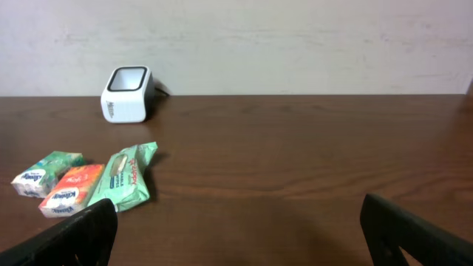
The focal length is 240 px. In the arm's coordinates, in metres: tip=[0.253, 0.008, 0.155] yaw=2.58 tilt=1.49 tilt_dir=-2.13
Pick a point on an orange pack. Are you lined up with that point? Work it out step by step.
Orange pack: at (66, 200)
Going straight down, the gripper lands: below the picture
Gap right in the picture ≈ -0.203 m
Gap up in the picture ≈ 0.138 m
Picture right, in the arm's axes = (cos(yaw), sin(yaw)) = (cos(2.58), sin(2.58)) = (-0.846, 0.533)
Picture up, in the arm's axes = (-sin(yaw), cos(yaw)) = (-0.533, -0.846)
Move = gap right · picture right + gap up · picture up = -0.203 · (-0.846, 0.533) + 0.138 · (-0.533, -0.846) = (0.098, -0.225) m
Goal = tip + move = (0.253, 0.008) + (0.098, -0.225) = (0.351, -0.217) m
Distance to move = √(0.098² + (-0.225)²) = 0.245 m
Lined up (within 0.02 m)? 0.245 ≥ 0.02, so no
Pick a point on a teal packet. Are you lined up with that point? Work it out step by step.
Teal packet: at (120, 185)
Going straight down, the gripper lands: below the picture
Gap right in the picture ≈ -0.143 m
Gap up in the picture ≈ 0.156 m
Picture right, in the arm's axes = (cos(yaw), sin(yaw)) = (cos(2.58), sin(2.58)) = (-0.846, 0.533)
Picture up, in the arm's axes = (-sin(yaw), cos(yaw)) = (-0.533, -0.846)
Move = gap right · picture right + gap up · picture up = -0.143 · (-0.846, 0.533) + 0.156 · (-0.533, -0.846) = (0.038, -0.208) m
Goal = tip + move = (0.253, 0.008) + (0.038, -0.208) = (0.291, -0.200) m
Distance to move = √(0.038² + (-0.208)²) = 0.211 m
Lined up (within 0.02 m)? 0.211 ≥ 0.02, so no
